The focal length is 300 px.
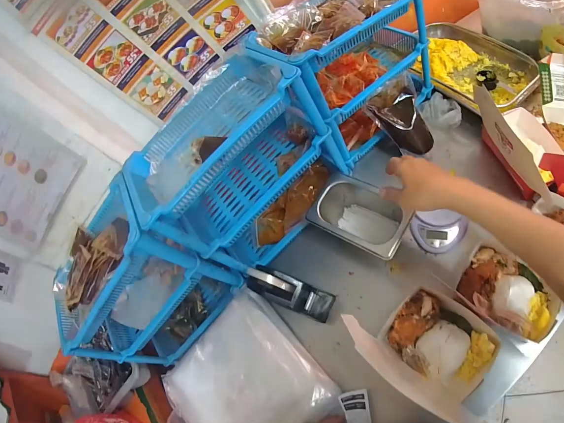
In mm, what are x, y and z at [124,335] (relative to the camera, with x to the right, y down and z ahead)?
(-417, 291, 648)

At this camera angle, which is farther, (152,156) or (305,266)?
(305,266)

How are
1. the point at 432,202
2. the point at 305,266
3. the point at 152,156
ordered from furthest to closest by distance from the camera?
1. the point at 305,266
2. the point at 152,156
3. the point at 432,202

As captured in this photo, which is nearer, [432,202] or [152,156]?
[432,202]

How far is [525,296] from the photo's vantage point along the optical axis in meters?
0.358

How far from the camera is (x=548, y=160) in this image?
1.230ft

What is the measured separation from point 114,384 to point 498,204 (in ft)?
3.007

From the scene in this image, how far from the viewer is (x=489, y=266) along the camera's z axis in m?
0.412

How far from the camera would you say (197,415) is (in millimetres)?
512

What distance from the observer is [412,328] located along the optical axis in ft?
1.390

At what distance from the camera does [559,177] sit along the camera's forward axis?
0.362 meters

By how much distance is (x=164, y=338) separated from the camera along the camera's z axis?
0.690 metres

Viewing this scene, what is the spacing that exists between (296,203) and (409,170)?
33.6cm

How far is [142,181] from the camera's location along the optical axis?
0.499 meters

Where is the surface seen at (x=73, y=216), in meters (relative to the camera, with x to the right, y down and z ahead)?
(-0.420, -0.008, 0.500)

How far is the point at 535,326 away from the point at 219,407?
611mm

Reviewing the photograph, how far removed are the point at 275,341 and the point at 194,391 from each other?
235mm

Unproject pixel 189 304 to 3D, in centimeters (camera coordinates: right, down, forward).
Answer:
(-23.3, 21.7, 69.3)

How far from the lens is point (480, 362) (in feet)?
1.187

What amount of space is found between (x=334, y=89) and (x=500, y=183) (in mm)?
400

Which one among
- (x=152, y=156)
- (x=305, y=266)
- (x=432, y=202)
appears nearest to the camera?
(x=432, y=202)

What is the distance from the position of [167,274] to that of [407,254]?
0.488 metres
